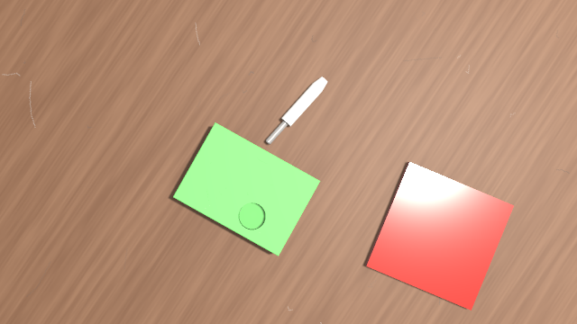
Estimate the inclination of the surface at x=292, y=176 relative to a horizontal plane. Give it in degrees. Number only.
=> 0
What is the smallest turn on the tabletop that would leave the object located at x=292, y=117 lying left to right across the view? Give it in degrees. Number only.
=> 48
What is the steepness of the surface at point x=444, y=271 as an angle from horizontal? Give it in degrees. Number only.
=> 0
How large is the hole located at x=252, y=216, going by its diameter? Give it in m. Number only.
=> 0.017
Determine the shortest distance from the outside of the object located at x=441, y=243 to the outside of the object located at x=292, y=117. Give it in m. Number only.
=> 0.073
